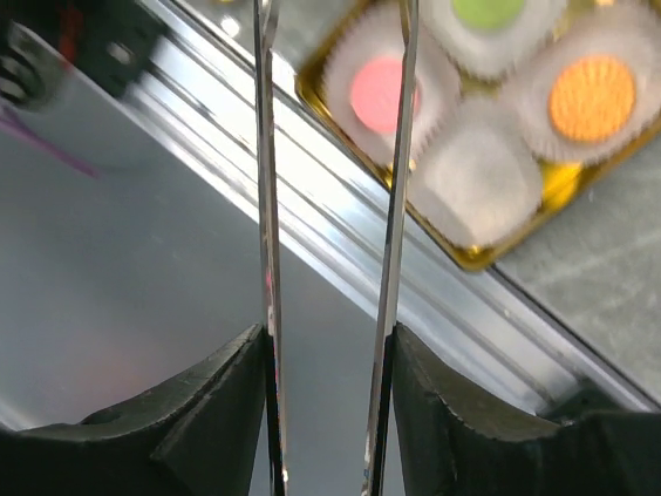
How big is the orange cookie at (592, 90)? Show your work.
Physical span ≈ 4.9 cm
Endpoints: (592, 56), (592, 142)
Apparent span = 142 − 56 = 86 px
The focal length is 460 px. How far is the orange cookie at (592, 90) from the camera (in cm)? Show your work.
Distance from the camera = focal length × physical span / apparent span = 460 × 4.9 / 86 = 26.2 cm
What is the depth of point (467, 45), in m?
0.29
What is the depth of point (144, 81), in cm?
35.7
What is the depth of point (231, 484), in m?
0.10
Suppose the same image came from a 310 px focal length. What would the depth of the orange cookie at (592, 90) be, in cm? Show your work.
Distance from the camera = focal length × physical span / apparent span = 310 × 4.9 / 86 = 17.7 cm
